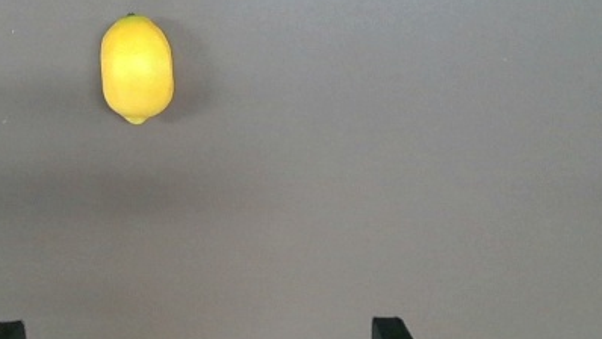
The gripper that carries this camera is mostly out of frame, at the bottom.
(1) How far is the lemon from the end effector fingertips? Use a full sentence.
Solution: The gap between the jaw tips and the lemon is about 13.2 in.
